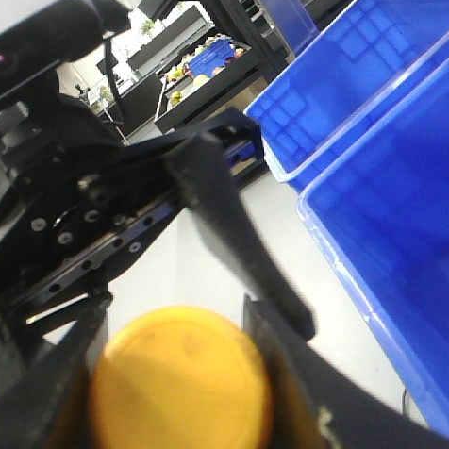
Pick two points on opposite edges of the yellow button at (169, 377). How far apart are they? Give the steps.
Physical span ~ 3.4 cm
Edges: (92, 377), (267, 377)
Span in the image = 267 - 92 = 175 px
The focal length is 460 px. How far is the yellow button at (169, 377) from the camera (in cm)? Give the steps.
Distance = focal length * physical span / span in the image = 460 * 3.4 / 175 = 8.9 cm
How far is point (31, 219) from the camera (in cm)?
16.8
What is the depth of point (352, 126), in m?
0.520
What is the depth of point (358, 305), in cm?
32.4
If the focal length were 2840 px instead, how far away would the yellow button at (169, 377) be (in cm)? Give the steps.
Distance = focal length * physical span / span in the image = 2840 * 3.4 / 175 = 55.2 cm
